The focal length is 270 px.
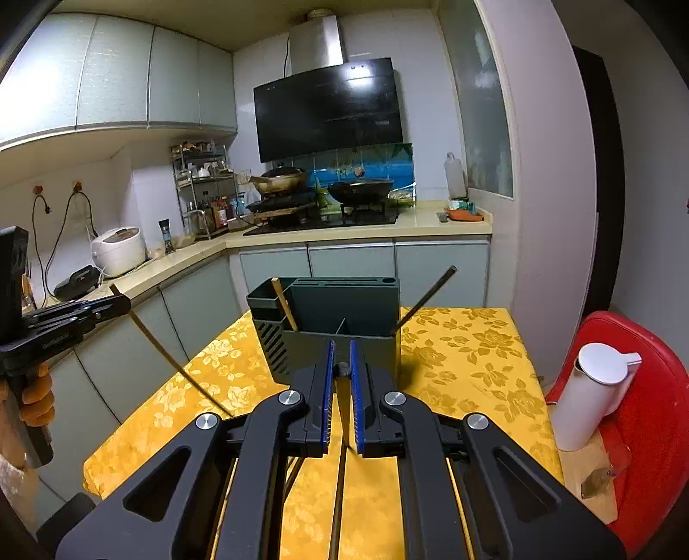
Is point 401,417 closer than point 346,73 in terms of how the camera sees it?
Yes

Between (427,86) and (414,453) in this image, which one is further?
(427,86)

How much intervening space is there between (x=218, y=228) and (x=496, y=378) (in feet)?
5.07

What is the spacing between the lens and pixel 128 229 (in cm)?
91.7

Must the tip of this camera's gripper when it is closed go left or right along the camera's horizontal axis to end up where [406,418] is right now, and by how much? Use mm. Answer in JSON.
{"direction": "right", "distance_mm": 18}

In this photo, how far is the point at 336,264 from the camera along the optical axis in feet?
3.59

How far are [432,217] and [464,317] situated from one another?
0.70 m

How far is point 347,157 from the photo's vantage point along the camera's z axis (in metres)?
1.43

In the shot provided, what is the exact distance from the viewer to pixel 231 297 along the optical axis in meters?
1.27

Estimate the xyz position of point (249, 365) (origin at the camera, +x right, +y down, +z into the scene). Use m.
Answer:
(-0.177, 0.157, 0.467)

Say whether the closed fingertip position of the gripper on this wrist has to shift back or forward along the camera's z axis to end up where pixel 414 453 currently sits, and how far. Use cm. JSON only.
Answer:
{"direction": "back", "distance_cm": 7.4}

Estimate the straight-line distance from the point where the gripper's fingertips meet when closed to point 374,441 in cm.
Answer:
6.5

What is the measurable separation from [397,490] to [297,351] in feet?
0.76

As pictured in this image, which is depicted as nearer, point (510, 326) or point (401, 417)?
point (401, 417)

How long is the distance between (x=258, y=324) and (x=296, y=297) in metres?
0.07

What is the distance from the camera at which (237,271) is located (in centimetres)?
124.8

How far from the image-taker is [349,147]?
4.239 ft

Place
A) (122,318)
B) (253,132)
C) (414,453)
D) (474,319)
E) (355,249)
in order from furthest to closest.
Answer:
1. (253,132)
2. (355,249)
3. (122,318)
4. (474,319)
5. (414,453)

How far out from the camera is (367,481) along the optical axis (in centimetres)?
23.6

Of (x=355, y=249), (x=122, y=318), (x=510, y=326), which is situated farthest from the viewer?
(x=355, y=249)

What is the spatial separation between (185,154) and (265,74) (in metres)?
0.76

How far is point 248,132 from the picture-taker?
148.6cm

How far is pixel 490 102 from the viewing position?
25.30 inches

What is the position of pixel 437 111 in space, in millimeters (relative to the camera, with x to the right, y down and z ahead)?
(534, -958, 1193)

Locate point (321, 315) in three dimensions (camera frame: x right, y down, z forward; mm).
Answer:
(-30, 47, 382)

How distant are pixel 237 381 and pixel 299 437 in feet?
1.38

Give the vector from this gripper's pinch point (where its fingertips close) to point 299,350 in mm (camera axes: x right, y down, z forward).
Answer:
(-62, 59, 237)
